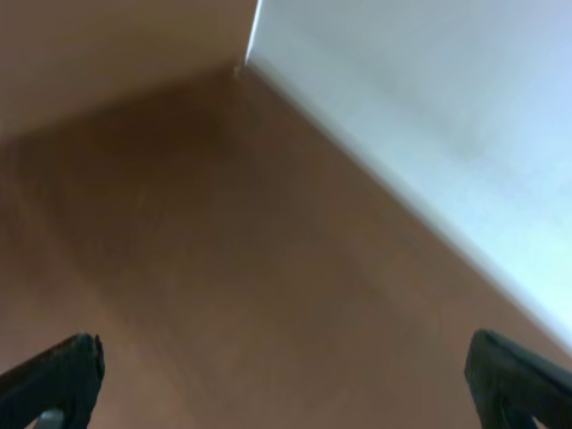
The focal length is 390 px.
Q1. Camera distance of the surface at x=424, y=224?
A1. 58 centimeters

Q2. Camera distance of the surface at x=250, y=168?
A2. 57 centimeters

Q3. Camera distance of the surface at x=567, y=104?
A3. 40 centimeters

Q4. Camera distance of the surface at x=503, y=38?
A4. 42 centimeters

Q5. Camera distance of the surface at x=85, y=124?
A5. 54 centimeters

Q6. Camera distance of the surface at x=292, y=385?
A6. 40 centimeters

